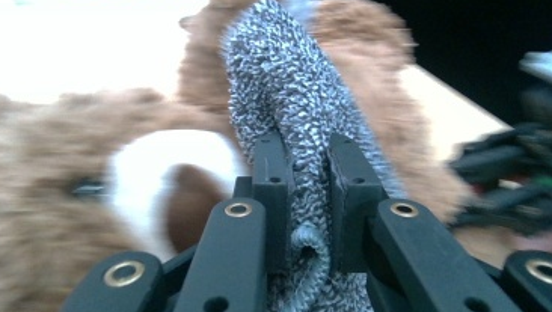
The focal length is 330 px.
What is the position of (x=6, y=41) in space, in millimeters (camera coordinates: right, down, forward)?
(-243, -103, 301)

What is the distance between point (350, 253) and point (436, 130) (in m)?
0.343

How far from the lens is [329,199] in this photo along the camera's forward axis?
0.096 metres

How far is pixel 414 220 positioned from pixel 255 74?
0.073 metres

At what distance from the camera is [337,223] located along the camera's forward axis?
8.9 cm

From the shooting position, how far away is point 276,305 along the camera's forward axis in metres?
0.090

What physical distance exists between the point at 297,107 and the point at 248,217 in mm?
46

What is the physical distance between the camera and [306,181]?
0.319 feet

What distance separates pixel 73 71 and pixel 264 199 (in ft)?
0.951

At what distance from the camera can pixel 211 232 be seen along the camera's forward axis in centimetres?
6.8

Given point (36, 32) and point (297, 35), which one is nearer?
point (297, 35)

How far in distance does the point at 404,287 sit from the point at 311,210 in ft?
0.125

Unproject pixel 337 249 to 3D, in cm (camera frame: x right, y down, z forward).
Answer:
(1.7, 2.6, 8.9)

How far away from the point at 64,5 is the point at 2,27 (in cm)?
7.4

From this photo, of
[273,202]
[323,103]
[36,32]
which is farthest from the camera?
[36,32]

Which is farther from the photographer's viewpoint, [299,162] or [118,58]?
[118,58]

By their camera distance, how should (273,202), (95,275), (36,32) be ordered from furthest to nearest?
(36,32) > (273,202) > (95,275)

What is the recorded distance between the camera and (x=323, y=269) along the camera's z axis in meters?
0.089

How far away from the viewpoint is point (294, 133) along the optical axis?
10.2 cm

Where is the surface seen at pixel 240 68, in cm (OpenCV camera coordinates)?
(-1.3, -3.2, 12.1)

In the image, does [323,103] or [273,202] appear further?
[323,103]

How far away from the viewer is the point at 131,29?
0.366m

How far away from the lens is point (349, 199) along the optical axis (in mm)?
82
